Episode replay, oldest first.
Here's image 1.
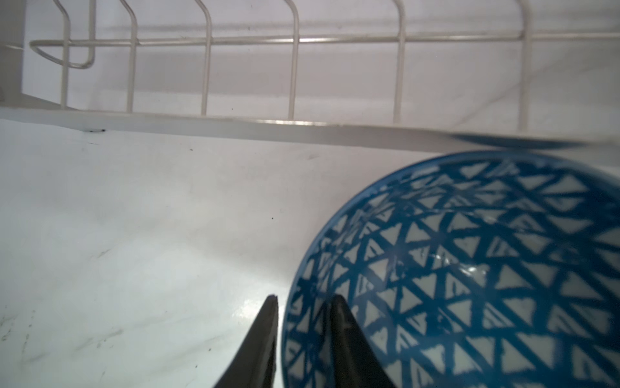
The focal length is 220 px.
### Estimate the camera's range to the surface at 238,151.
13.2 cm

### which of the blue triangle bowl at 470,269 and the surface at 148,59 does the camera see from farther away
The surface at 148,59

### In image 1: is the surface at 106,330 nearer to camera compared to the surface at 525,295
No

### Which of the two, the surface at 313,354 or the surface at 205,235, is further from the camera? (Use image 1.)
The surface at 205,235

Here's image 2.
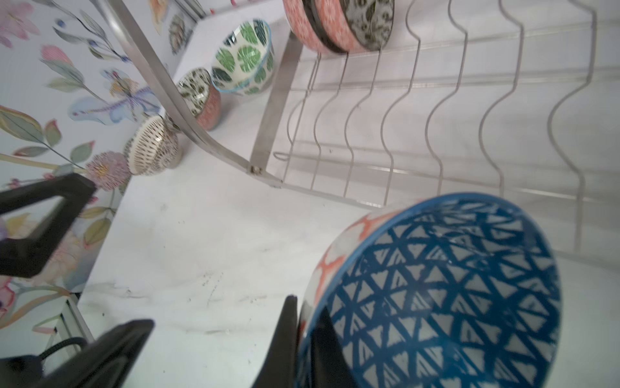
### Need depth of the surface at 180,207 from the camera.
39.8 cm

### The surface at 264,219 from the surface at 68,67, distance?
52.1 cm

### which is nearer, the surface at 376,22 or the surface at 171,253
The surface at 376,22

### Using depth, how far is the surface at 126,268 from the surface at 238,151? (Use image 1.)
11.1 cm

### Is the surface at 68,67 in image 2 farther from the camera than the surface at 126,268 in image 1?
Yes

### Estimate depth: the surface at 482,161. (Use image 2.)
19.2 cm

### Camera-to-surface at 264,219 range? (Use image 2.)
30.0 cm

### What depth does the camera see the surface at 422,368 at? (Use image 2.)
11.0 cm

